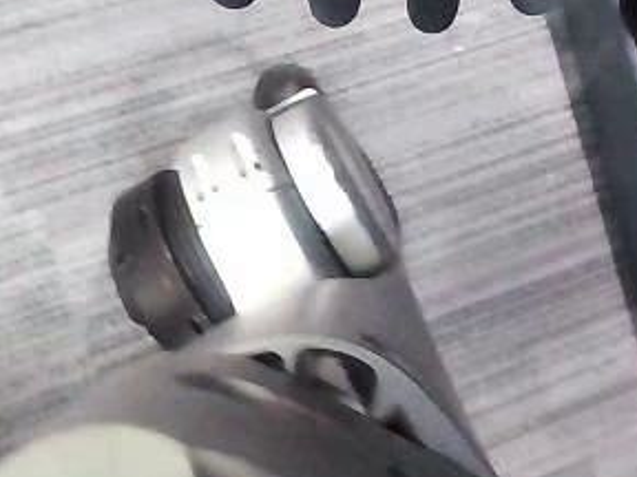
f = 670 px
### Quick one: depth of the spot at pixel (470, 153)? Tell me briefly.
Around 0.556 meters.

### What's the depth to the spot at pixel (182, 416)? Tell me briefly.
It's roughly 0.090 meters from the lens.

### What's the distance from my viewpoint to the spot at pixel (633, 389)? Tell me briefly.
About 0.580 meters from the camera.

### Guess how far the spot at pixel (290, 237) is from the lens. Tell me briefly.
Roughly 0.197 meters.

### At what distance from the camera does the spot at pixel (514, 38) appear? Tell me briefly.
Around 0.548 meters.

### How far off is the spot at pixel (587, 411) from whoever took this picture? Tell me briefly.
Depth: 0.581 meters.

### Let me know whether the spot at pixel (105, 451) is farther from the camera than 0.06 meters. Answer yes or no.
yes

